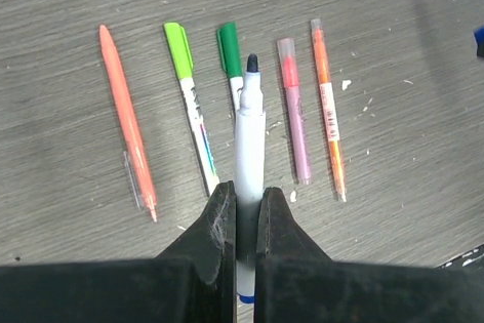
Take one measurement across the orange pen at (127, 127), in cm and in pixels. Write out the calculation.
Actual size ≈ 13.9 cm
Opposite edges: (101, 25), (149, 212)
Apparent size = √((149 − 101)² + (212 − 25)²) = 193 px
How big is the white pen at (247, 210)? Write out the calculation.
Actual size ≈ 7.8 cm
Opposite edges: (246, 303), (251, 54)
Apparent size = √((251 − 246)² + (303 − 54)²) = 249 px
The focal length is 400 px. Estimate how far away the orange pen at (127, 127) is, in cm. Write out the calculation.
Distance = focal length × actual size ÷ apparent size = 400 × 13.9 ÷ 193 = 28.8 cm
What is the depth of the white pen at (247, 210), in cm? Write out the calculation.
Distance = focal length × actual size ÷ apparent size = 400 × 7.8 ÷ 249 = 12.5 cm
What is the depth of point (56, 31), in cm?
28.0
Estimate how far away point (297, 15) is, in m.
0.332
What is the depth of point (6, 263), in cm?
27.3
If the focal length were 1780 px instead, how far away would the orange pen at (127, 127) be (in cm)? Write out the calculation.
Distance = focal length × actual size ÷ apparent size = 1780 × 13.9 ÷ 193 = 128.2 cm
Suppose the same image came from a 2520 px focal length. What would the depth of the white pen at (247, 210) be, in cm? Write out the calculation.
Distance = focal length × actual size ÷ apparent size = 2520 × 7.8 ÷ 249 = 78.9 cm
